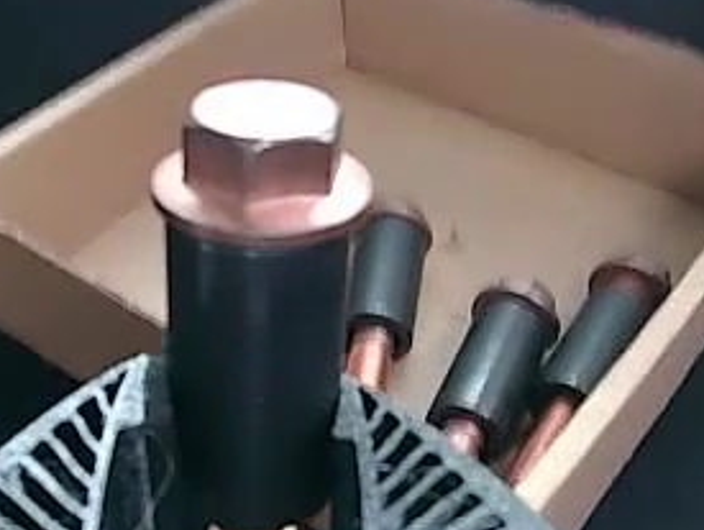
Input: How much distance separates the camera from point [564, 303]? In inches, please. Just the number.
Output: 11.6
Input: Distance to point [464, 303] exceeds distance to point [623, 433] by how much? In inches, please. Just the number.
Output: 2.1
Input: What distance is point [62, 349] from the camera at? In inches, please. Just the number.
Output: 10.5
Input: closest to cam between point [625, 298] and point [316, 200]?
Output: point [316, 200]
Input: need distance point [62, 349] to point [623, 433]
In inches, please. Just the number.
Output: 4.9
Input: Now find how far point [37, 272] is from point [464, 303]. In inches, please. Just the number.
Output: 4.2
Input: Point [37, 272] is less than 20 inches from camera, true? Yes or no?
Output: yes
